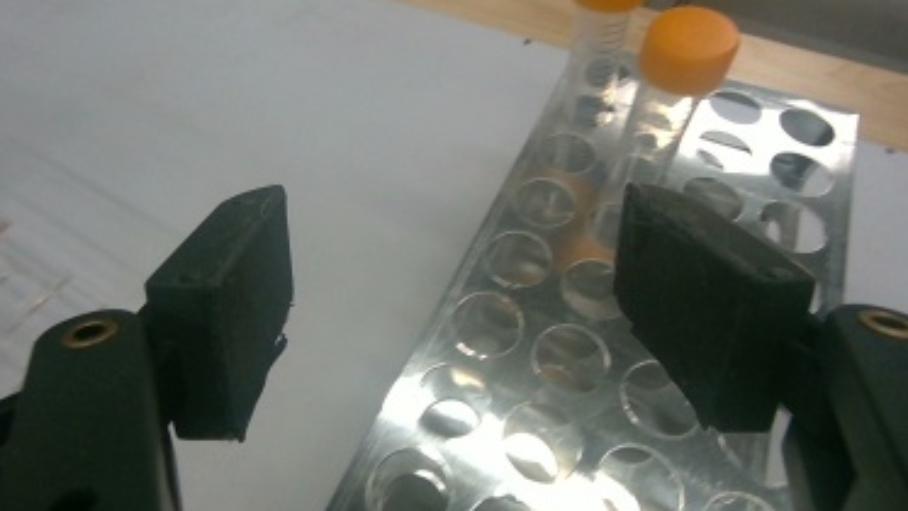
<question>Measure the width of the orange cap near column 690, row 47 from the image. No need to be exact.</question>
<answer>Roughly 2 centimetres</answer>
